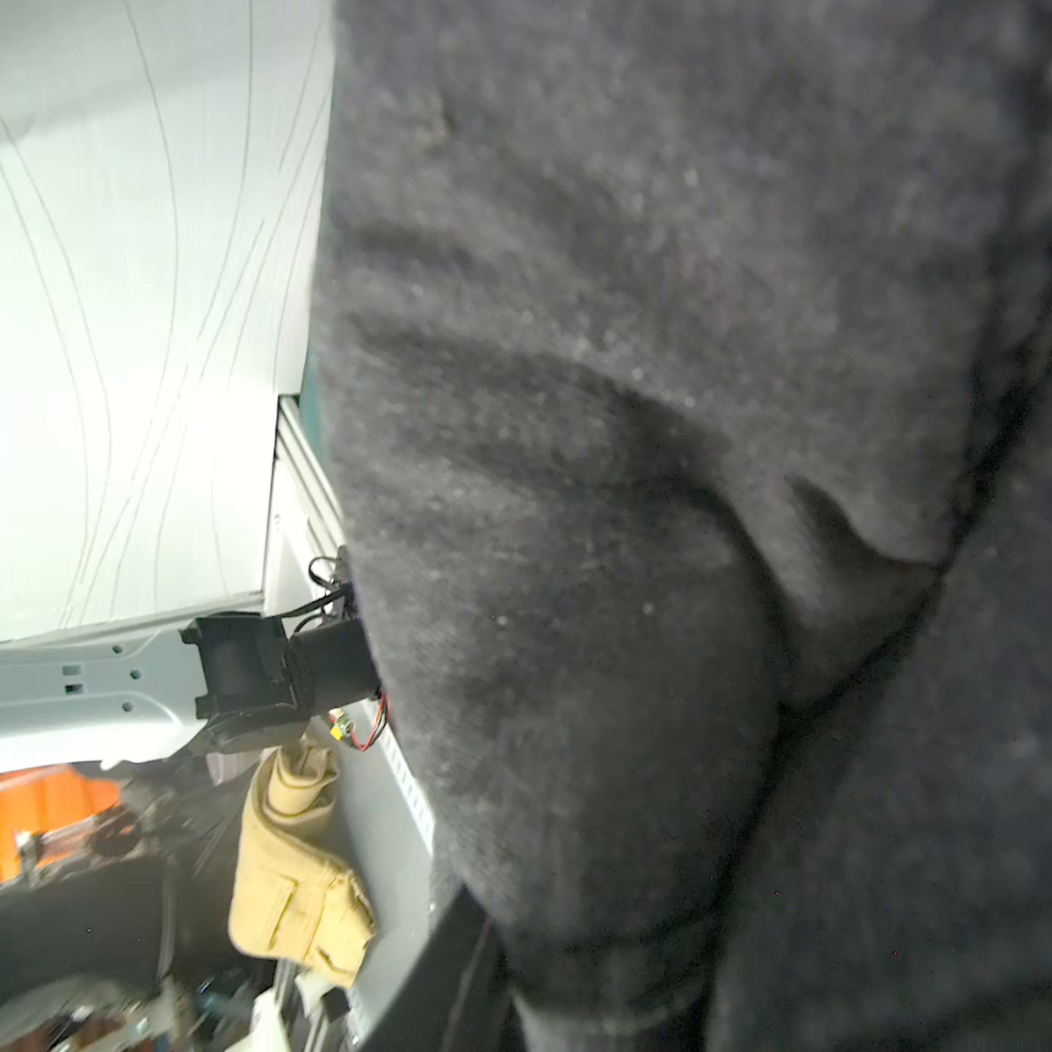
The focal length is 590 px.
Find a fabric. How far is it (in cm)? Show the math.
Location: (301, 914)
Endpoints: (296, 963), (327, 746)
Apparent span = √((327 - 296)² + (963 - 746)²) = 219 px
Actual span ≈ 21.9 cm
Depth = focal length · actual span / apparent span = 590 · 21.9 / 219 = 59.0 cm
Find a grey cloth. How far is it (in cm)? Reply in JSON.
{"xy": [676, 395], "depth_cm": 5.6}
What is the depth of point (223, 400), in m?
0.591
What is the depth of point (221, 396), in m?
0.586
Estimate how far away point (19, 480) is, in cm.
53.3
